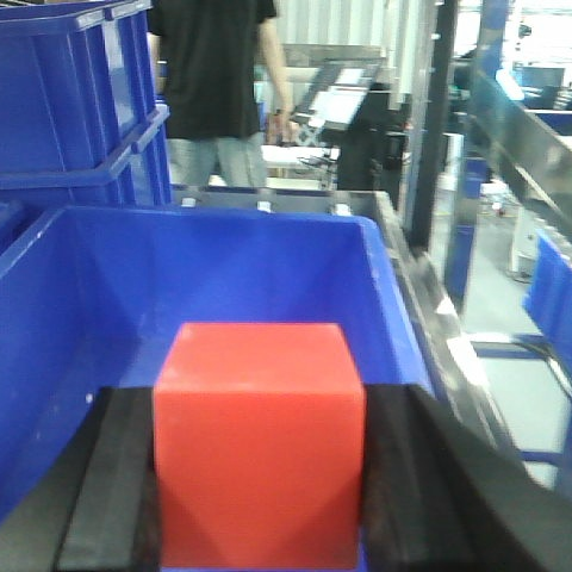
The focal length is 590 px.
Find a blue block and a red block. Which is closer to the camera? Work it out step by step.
Blue block: pixel (81, 306), depth ~ 68.6 cm
Red block: pixel (261, 402), depth ~ 9.6 cm
Compare the depths: 9.6 < 68.6
Closer to the camera: red block
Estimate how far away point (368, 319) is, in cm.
52.7
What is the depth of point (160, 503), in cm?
9.9
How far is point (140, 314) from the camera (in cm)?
69.5
